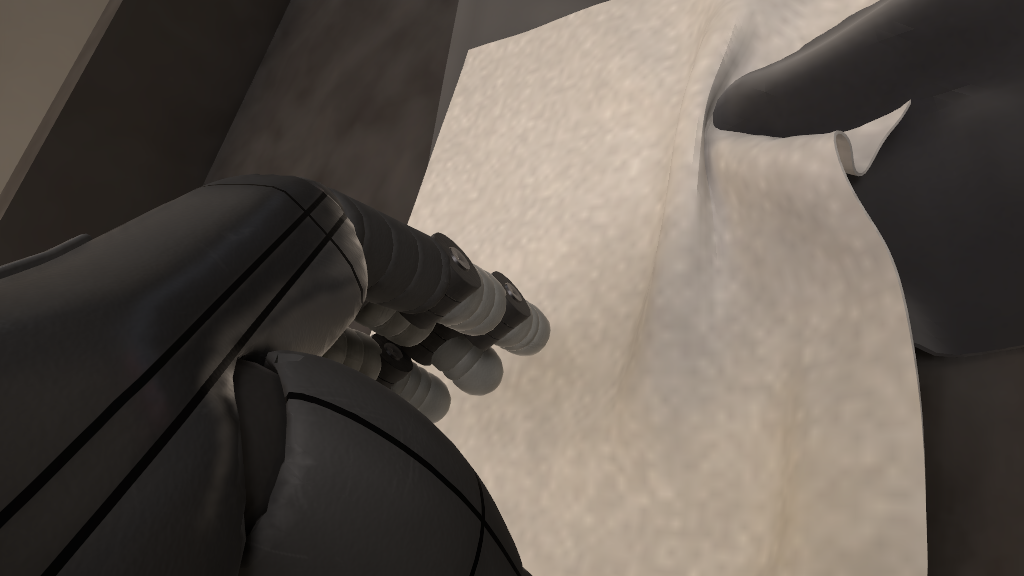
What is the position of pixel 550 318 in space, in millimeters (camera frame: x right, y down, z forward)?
(11, 9, 239)

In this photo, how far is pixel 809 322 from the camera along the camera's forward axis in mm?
181

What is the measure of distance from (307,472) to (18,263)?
3.4 centimetres

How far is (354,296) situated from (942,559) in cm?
11.8

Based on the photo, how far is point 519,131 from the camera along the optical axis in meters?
0.291

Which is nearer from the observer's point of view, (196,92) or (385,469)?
(385,469)

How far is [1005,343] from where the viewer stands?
0.158 metres

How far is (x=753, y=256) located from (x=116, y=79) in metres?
0.372

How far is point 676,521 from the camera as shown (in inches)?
7.35

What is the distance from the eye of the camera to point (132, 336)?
0.067 metres

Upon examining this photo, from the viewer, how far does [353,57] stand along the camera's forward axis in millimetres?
413

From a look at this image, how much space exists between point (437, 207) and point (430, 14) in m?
0.123

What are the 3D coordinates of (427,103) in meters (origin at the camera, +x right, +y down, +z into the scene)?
(-0.035, -0.077, 0.345)

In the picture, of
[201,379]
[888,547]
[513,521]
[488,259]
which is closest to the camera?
[201,379]

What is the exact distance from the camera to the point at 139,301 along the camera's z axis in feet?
0.233

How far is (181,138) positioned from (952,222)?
0.405 meters

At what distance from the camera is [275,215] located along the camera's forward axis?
99 mm

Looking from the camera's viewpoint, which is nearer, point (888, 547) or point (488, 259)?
point (888, 547)

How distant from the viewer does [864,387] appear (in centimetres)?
16.2

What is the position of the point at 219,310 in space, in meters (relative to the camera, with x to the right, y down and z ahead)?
(-0.028, 0.002, 0.079)

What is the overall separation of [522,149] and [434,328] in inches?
4.84

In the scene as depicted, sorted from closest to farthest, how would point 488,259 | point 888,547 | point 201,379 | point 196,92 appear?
point 201,379, point 888,547, point 488,259, point 196,92

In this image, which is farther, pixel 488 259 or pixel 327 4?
pixel 327 4
